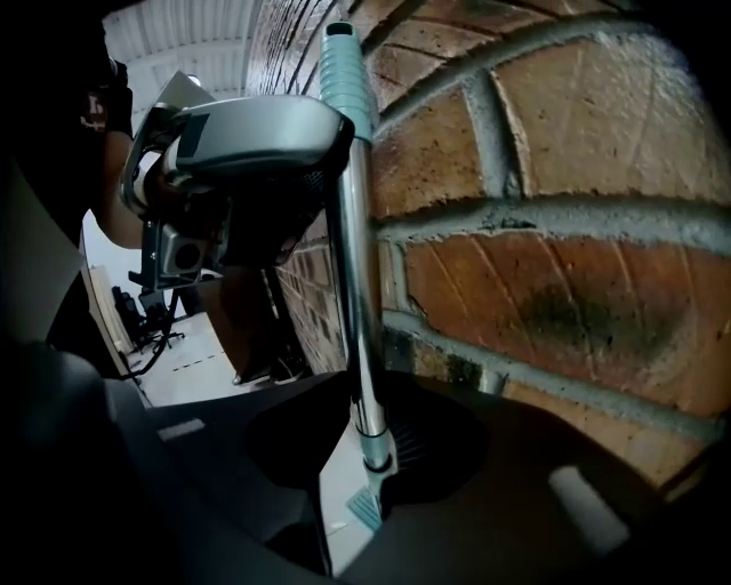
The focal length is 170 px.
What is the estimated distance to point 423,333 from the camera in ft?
0.37

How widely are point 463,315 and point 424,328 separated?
1.26 inches

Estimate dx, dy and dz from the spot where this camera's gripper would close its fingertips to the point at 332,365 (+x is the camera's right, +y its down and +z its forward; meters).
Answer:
(-0.078, 0.135, 0.290)

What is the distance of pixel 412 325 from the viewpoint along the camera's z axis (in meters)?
0.12

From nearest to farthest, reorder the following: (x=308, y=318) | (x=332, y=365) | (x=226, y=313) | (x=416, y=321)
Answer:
(x=416, y=321)
(x=332, y=365)
(x=308, y=318)
(x=226, y=313)

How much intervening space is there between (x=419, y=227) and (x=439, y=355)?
8.2cm

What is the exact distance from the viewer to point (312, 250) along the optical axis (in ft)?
0.86

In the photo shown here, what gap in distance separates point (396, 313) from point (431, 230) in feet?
0.22

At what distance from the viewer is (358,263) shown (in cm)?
9.1

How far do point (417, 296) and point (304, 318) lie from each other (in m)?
0.50

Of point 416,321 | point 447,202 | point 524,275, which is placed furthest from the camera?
point 416,321

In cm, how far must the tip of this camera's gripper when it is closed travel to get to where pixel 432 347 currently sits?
5.2

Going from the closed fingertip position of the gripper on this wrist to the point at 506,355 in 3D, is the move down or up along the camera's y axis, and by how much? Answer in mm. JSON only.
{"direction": "up", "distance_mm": 20}

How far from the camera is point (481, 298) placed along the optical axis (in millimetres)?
72

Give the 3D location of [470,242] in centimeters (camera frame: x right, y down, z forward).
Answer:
(4.6, -2.0, 7.0)

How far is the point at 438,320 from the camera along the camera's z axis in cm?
9.9

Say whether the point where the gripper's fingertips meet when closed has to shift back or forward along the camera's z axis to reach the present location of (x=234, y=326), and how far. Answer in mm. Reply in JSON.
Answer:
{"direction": "forward", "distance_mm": 744}

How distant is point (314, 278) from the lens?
11.67 inches

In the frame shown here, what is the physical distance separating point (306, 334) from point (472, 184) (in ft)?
2.13

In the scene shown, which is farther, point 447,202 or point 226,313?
point 226,313

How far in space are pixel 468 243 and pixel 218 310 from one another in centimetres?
116.9

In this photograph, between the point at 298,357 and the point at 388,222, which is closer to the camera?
the point at 388,222

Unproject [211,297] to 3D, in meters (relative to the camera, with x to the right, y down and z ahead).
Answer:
(-0.882, 0.054, 0.779)

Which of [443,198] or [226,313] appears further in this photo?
[226,313]

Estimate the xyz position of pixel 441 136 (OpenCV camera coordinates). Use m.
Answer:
(0.034, -0.069, 0.060)

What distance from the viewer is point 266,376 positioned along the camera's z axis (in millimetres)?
976

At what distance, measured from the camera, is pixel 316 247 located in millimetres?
239
